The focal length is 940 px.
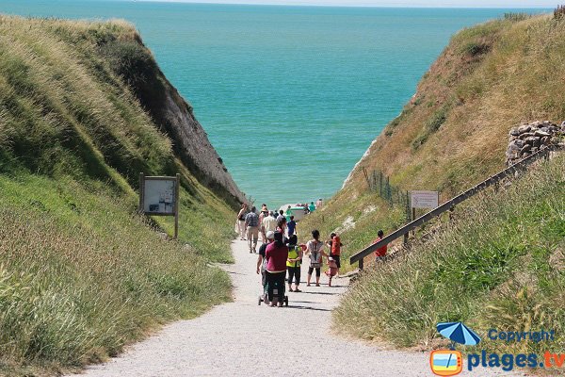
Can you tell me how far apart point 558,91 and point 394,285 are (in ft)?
56.8

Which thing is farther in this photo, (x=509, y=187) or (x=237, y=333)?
(x=509, y=187)

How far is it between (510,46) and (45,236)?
24.6m

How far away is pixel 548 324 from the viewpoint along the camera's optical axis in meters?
10.6

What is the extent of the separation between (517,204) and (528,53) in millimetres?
21165

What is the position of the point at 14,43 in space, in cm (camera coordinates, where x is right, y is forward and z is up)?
(-952, 3347, 514)

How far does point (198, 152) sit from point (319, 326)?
33.4 metres

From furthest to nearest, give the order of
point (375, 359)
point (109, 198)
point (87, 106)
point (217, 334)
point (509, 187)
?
1. point (87, 106)
2. point (109, 198)
3. point (509, 187)
4. point (217, 334)
5. point (375, 359)

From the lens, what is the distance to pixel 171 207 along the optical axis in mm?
26844

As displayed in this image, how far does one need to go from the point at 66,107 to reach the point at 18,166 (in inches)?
288

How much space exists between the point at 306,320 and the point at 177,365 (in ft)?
18.8

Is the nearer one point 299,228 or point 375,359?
point 375,359

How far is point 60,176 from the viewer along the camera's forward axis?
89.2ft

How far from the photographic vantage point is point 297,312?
1761 cm

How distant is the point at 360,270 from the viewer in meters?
19.3

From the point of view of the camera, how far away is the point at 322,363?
10945 mm

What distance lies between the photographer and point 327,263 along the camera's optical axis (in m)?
26.5

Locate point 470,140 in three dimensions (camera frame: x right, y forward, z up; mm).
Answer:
(6061, 30391, 1534)

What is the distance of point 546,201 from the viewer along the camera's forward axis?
558 inches

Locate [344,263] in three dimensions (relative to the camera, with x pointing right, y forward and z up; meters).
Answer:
(1.75, 26.67, -2.12)

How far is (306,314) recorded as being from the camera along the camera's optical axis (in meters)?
17.3

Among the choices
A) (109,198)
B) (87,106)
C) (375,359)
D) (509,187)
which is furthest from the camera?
(87,106)

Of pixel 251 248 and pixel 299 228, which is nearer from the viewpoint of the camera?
pixel 251 248
